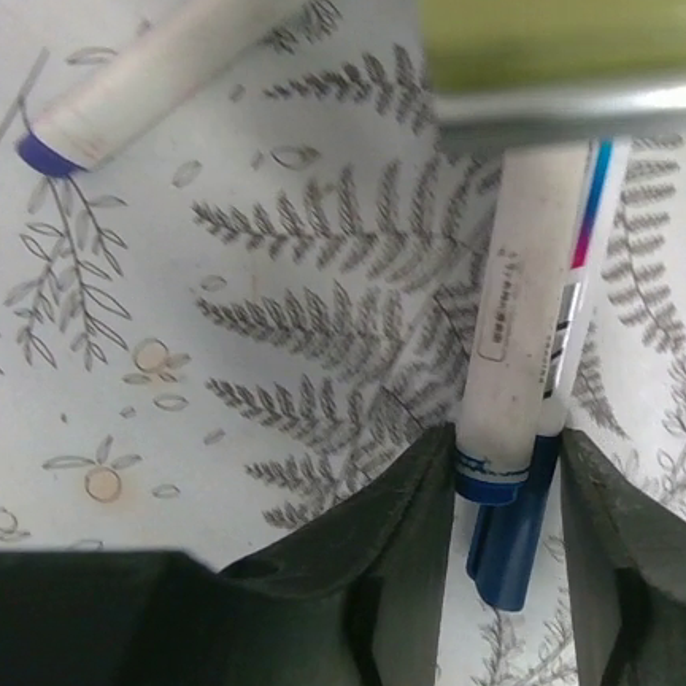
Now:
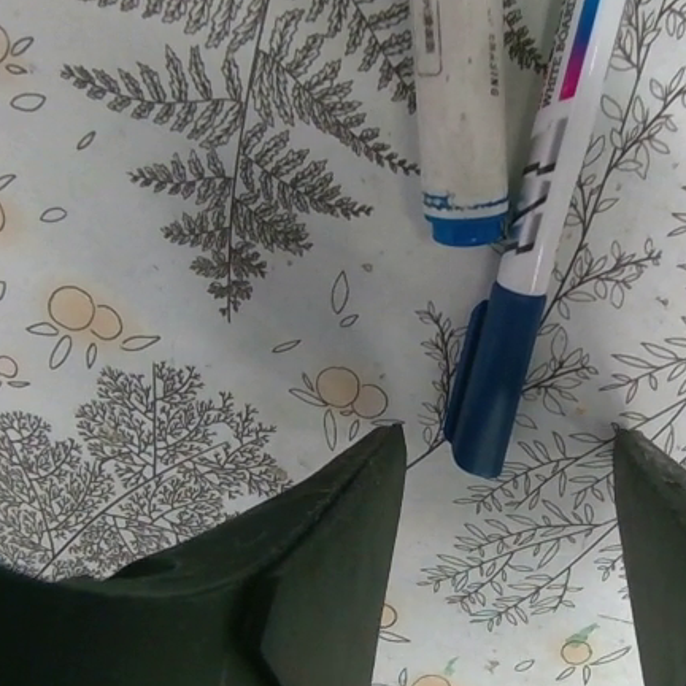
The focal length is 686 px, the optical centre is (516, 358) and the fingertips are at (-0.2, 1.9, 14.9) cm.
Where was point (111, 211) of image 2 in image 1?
[221, 494]
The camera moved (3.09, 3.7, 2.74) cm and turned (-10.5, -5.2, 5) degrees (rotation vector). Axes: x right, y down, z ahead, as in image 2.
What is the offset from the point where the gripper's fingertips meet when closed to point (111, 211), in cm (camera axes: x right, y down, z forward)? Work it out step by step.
Match in image 1: (221, 494)
Lens distortion: small
Without the rotation = (221, 494) rotated by (10.5, 5.2, -5) degrees = (304, 385)
Shift in x = 304 − 111 = 193 px
Pixels from centre = 304 − 516 = -212 px
Depth = (focal length × move right − pixels from centre × move ahead) / shift = (686 × 3.09 − (-212) × 2.74) / 193 = (2119.74 − (-580.88)) / 193 = 2700.62 / 193 = 14.0 cm
Right of the camera = (x − centre x) × depth / focal length = (111 − 516) × 14.0 / 686 = -8.3 cm
Down from the camera = (y − centre y) × depth / focal length = (211 − 358) × 14.0 / 686 = -3.0 cm
Offset = (right, down, depth) − fingertips = (-8.3, -3.0, 14.0) − (-0.2, 1.9, 14.9) = (-8.1, -4.9, -0.9) cm
Would the fingertips close on that exact spot? no
